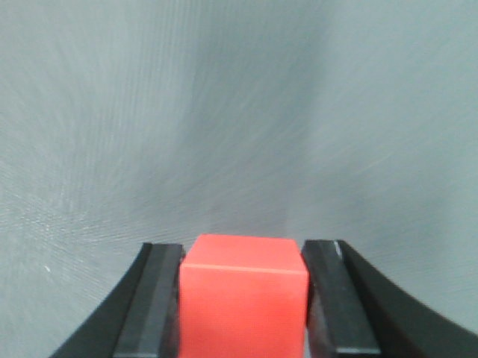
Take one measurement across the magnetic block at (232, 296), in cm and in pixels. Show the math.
Real size ≈ 3.3 cm
Edges: (179, 296), (307, 296)
Apparent size = 307 - 179 = 128 px
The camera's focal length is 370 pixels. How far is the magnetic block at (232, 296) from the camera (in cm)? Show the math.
Depth = focal length · real size / apparent size = 370 · 3.3 / 128 = 9.5 cm
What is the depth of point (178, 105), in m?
0.158
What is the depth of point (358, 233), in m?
0.161
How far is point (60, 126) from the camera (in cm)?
17.2
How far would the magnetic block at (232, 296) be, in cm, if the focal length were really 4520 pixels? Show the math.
Depth = focal length · real size / apparent size = 4520 · 3.3 / 128 = 116.5 cm
